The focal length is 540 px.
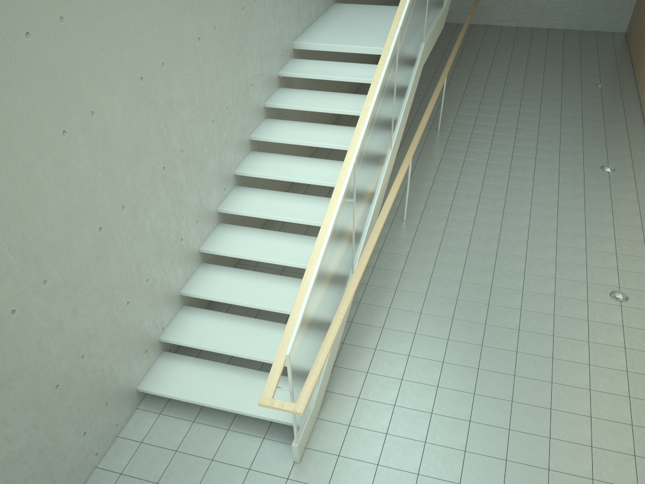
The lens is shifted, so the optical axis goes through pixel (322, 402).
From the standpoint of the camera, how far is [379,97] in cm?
444

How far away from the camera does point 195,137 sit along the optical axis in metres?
4.72

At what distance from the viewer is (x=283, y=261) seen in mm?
5002

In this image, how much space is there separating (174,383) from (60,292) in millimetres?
1330

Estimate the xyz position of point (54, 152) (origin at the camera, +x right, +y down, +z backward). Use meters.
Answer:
(-1.62, -1.51, -3.24)

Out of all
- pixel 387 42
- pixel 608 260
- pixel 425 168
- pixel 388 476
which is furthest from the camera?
pixel 425 168

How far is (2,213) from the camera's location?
2.97 m

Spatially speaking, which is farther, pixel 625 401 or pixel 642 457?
pixel 625 401

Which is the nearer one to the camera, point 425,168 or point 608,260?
point 608,260

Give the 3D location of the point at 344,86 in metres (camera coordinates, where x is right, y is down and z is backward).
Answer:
(0.35, -5.14, -8.72)

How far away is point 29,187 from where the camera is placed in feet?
10.2

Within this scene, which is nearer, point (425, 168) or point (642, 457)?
point (642, 457)

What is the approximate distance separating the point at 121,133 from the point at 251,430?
240cm

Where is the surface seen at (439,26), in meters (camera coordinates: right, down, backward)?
(1.50, -4.79, -6.81)

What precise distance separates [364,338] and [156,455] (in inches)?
87.7

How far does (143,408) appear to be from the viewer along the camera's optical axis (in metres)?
4.70

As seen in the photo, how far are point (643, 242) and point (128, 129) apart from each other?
18.4 feet

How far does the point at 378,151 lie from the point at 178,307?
232cm

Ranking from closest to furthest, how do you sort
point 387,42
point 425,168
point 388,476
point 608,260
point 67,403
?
point 67,403
point 388,476
point 387,42
point 608,260
point 425,168

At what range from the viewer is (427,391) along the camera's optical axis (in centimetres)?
475

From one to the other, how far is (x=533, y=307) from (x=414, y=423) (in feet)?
6.68

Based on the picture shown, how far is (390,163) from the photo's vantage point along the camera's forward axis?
546 centimetres

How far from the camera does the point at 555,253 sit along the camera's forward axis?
6095mm
